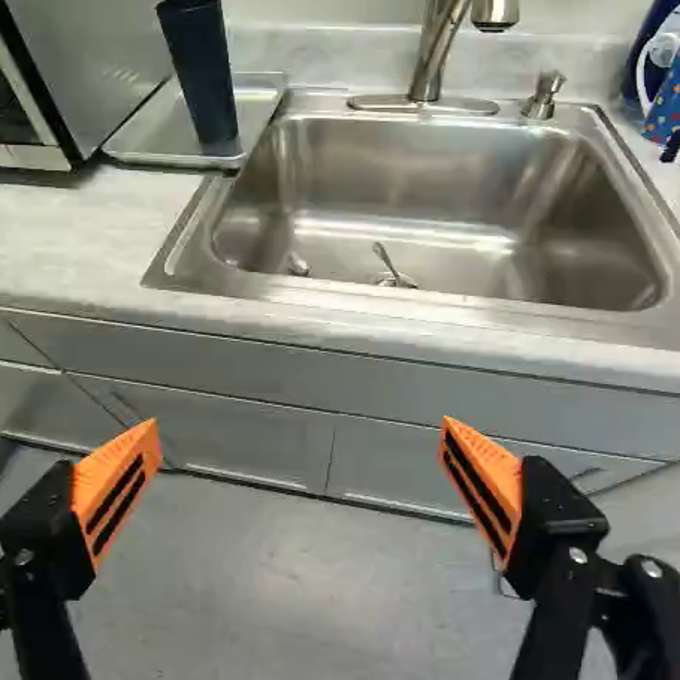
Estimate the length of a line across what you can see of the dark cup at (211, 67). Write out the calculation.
Actual span ≈ 7.5 cm
Endpoints: (178, 73), (230, 65)
Apparent span = √((230 - 178)² + (73 - 65)²) = 53 px
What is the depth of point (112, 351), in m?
0.498
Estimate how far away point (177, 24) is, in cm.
45.2
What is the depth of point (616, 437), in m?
0.438
